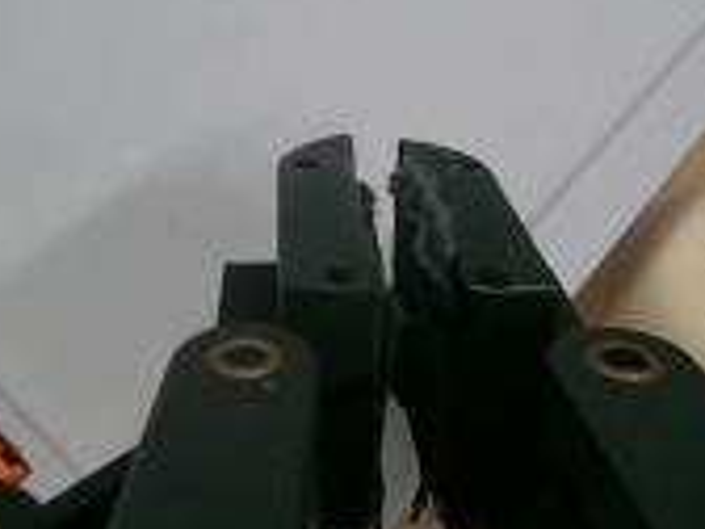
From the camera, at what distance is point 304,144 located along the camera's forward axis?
10.7 centimetres

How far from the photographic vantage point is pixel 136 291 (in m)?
0.095

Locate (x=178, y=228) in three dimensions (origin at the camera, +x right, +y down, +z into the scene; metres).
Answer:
(-0.019, -0.004, 0.100)

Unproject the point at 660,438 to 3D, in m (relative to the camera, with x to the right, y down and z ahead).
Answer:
(0.021, 0.012, 0.065)

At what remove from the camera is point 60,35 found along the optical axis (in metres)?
0.116

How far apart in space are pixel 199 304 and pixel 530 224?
0.050 metres

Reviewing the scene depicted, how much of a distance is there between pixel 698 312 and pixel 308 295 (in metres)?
0.218

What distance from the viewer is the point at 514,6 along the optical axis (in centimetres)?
13.8

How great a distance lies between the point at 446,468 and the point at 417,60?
66mm

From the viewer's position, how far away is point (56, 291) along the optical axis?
0.102 m

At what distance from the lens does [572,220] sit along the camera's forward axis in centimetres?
12.4

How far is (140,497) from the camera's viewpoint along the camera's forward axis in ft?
0.189

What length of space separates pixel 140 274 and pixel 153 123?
26mm

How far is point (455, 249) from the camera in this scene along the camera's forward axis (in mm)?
82

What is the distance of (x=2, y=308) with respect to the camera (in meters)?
0.099

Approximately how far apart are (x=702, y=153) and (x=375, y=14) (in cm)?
27.0

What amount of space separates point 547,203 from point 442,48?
0.090 ft

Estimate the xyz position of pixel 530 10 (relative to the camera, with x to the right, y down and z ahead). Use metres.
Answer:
(0.027, -0.039, 0.139)
